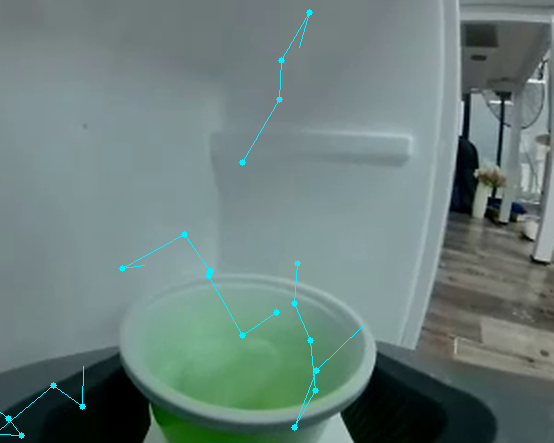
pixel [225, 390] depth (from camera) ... 97 millimetres
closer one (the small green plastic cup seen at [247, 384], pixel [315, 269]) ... the small green plastic cup seen at [247, 384]
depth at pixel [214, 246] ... 224 millimetres
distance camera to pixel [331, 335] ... 86 millimetres
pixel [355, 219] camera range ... 163 millimetres
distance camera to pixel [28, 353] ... 113 millimetres
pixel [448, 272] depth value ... 572 millimetres
